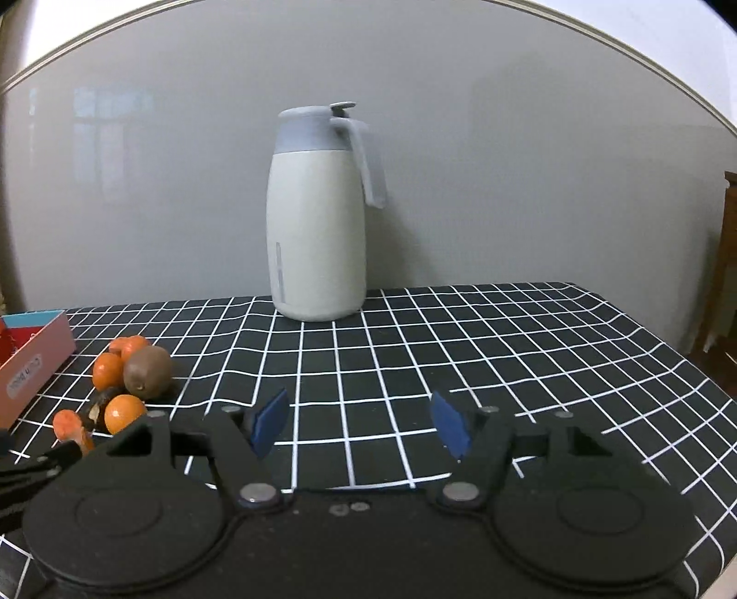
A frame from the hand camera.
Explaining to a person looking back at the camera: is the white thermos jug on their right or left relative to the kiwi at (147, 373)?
Left

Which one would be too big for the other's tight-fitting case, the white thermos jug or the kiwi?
The white thermos jug

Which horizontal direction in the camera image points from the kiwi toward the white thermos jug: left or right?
Right

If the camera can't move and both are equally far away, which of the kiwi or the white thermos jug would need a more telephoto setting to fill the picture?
The kiwi

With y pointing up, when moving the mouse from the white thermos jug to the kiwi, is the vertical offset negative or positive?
Negative

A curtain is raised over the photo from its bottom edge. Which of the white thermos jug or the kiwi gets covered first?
The kiwi

